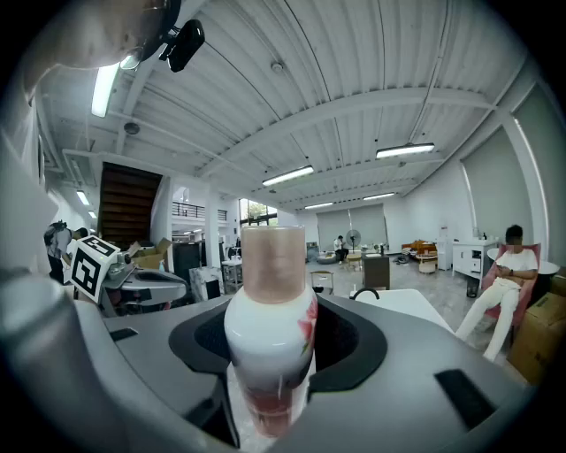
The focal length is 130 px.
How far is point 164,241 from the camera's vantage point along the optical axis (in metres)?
1.909

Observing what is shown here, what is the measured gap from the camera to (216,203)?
2835 millimetres

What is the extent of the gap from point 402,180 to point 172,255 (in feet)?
22.701

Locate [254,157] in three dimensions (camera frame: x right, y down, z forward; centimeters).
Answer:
(-54.2, -137.9, 239.7)

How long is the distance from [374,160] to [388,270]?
2.445 metres

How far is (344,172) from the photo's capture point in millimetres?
2926

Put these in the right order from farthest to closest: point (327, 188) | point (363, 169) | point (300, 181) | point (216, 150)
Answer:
point (327, 188) → point (300, 181) → point (363, 169) → point (216, 150)

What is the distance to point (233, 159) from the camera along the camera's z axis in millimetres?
2090

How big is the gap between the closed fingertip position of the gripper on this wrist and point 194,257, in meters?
3.076

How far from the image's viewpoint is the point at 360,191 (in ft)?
14.282

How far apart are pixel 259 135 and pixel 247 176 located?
57.30 inches

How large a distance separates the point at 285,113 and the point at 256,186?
2422 mm

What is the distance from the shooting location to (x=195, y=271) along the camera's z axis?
6.692 ft

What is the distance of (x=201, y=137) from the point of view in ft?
5.403

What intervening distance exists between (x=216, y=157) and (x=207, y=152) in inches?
8.07

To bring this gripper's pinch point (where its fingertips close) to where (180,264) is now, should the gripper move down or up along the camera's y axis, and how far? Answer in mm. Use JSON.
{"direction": "down", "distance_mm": 686}

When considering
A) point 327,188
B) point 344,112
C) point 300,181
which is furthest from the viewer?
point 327,188

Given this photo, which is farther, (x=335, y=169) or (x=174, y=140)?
(x=335, y=169)

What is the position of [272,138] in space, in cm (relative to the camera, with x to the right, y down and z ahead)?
(-13.0, -126.9, 168.7)

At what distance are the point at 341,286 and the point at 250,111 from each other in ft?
12.559

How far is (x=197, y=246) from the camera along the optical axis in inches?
103.29

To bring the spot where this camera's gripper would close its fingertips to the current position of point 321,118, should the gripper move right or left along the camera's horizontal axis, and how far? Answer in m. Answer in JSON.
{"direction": "right", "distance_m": 0.499}

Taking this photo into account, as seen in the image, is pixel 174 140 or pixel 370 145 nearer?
pixel 174 140

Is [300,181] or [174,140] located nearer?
[174,140]

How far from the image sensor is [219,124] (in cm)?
150.0

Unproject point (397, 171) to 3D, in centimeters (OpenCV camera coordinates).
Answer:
(339.1, -165.5, 300.7)

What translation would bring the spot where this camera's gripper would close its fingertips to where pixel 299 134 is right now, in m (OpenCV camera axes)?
(0.291, -1.569, 1.806)
